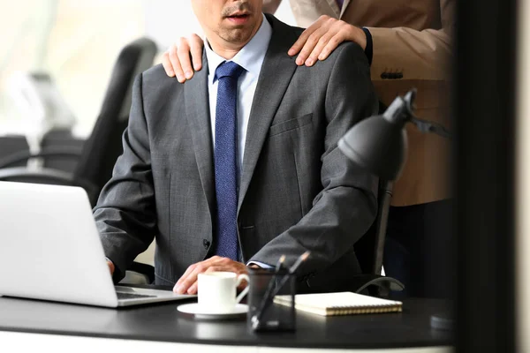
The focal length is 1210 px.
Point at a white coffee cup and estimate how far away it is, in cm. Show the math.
Position in the image: (220, 290)
Endpoints: (198, 297), (248, 281)
Size in pixels = √((248 - 198)² + (297 - 281)²) = 52 px
Real size ≈ 9.8 cm
Distance = focal length · real size / size in pixels = 1210 · 9.8 / 52 = 228.0 cm
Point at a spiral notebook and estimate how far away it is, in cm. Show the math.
Position in the image: (340, 304)
Endpoints: (274, 301), (401, 306)
Size in pixels = √((401 - 274)² + (306 - 301)²) = 127 px
Real size ≈ 23.9 cm
Distance = focal length · real size / size in pixels = 1210 · 23.9 / 127 = 227.7 cm
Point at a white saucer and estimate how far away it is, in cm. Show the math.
Position in the image: (211, 314)
Endpoints: (177, 309), (246, 312)
Size in pixels = √((246 - 177)² + (312 - 309)²) = 69 px
Real size ≈ 12.7 cm
Distance = focal length · real size / size in pixels = 1210 · 12.7 / 69 = 222.7 cm
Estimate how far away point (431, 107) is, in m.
3.121
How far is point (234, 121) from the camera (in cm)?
298.8
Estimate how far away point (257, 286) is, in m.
2.105
